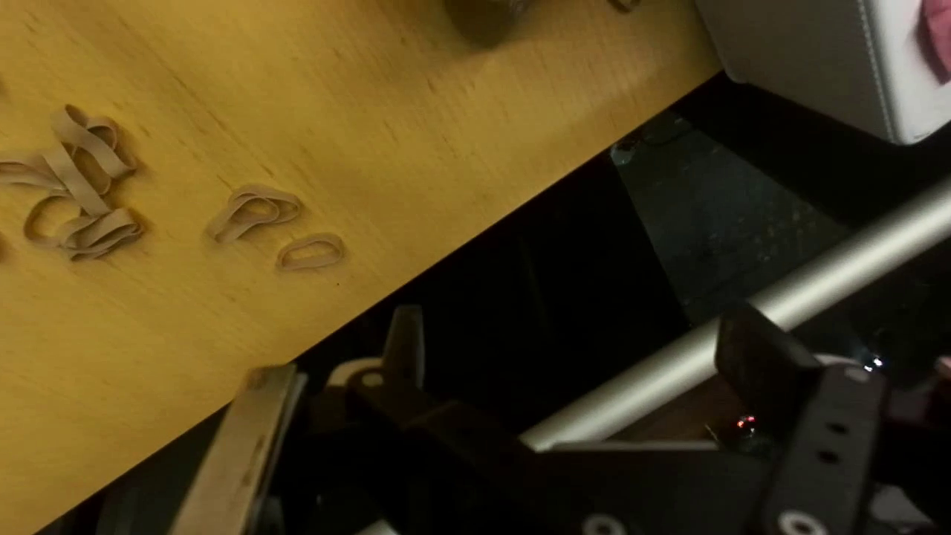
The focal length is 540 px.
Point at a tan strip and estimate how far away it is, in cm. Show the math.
Position in the image: (325, 240)
Opposite edges: (278, 255), (343, 247)
Span in pixels = √((343 − 278)² + (255 − 247)²) = 65 px
Real span ≈ 5.3 cm
Depth = focal length × real span ÷ span in pixels = 540 × 5.3 ÷ 65 = 44.0 cm
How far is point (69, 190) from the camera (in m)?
0.375
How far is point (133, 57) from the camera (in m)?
0.349
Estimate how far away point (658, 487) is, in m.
0.088
